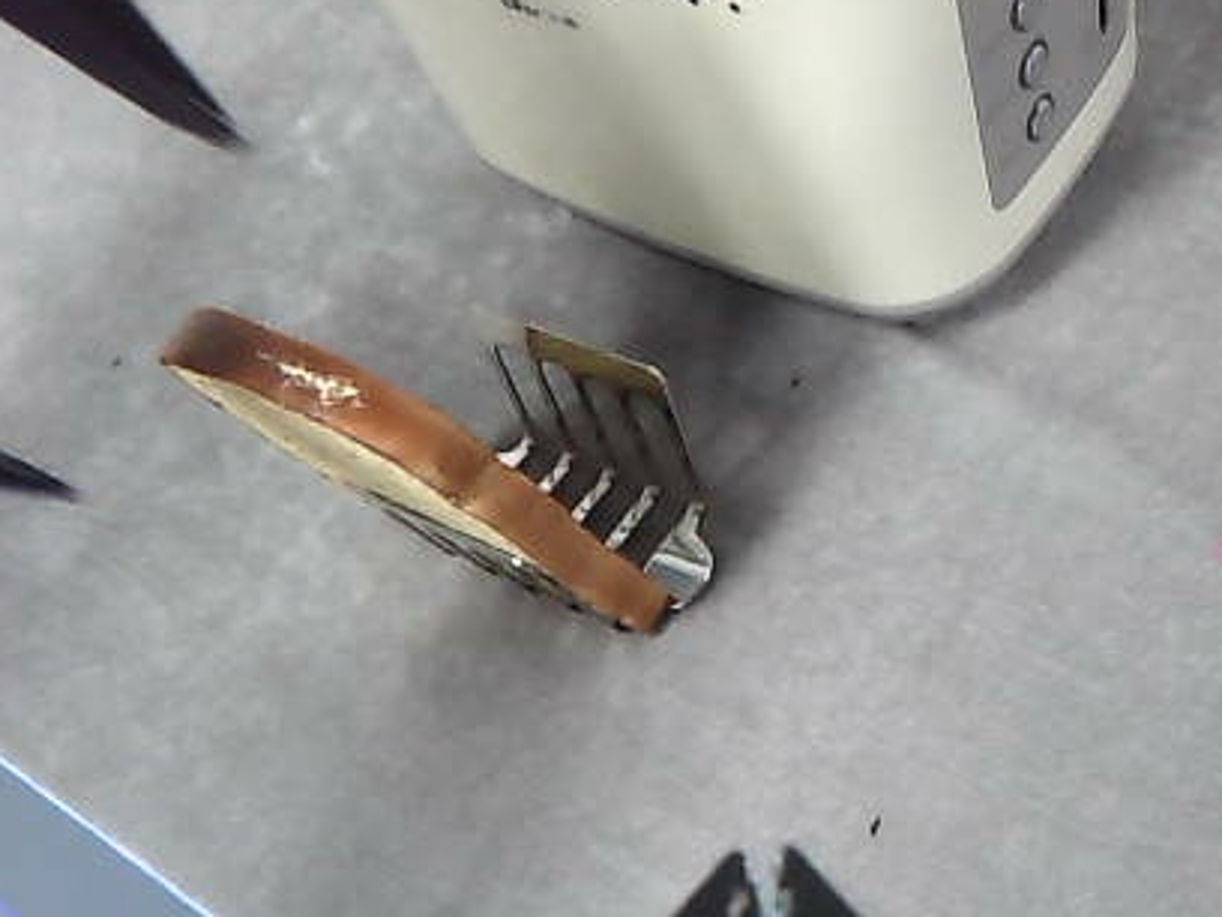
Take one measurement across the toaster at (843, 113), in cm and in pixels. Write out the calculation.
Actual span ≈ 23.1 cm
Edge pixels: (453, 113), (1112, 113)
Apparent span = 1112 - 453 = 659 px
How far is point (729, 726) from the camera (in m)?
0.414
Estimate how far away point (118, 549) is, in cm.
51.1
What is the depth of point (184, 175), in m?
0.598
